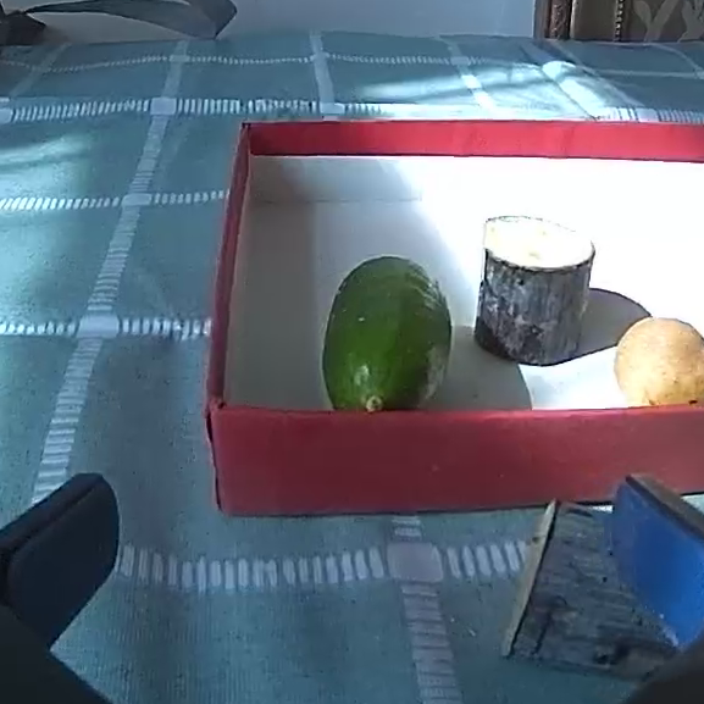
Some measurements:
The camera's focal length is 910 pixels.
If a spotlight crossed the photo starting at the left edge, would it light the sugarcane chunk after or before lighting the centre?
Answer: After.
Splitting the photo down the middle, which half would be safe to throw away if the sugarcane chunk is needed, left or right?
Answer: Left.
